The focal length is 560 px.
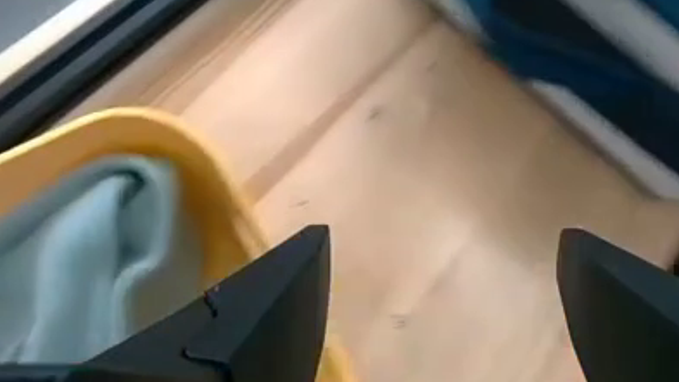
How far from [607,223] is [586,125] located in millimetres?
54

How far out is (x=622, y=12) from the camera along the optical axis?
0.192 metres

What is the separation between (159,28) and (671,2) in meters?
0.236

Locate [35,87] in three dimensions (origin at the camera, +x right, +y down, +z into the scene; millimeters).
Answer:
(-139, -48, 271)

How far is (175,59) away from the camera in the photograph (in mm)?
292

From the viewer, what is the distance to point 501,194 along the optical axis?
287 millimetres

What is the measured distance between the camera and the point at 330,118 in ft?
0.953

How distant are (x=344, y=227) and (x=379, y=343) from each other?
5.6 cm

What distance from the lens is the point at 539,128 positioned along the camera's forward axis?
300 millimetres

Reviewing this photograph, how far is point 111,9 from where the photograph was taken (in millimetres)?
279

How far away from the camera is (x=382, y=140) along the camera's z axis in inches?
11.39

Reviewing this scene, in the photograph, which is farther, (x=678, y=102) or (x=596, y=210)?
(x=596, y=210)

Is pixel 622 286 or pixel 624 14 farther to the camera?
pixel 624 14

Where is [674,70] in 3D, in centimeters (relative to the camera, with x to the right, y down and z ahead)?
(12.6, -4.5, 19.5)

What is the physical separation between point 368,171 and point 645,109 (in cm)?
13.3

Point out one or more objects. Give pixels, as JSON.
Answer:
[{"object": "soft grey-green cloth", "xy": [63, 273]}]

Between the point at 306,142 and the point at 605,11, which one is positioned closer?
the point at 605,11

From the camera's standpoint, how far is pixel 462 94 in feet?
0.992
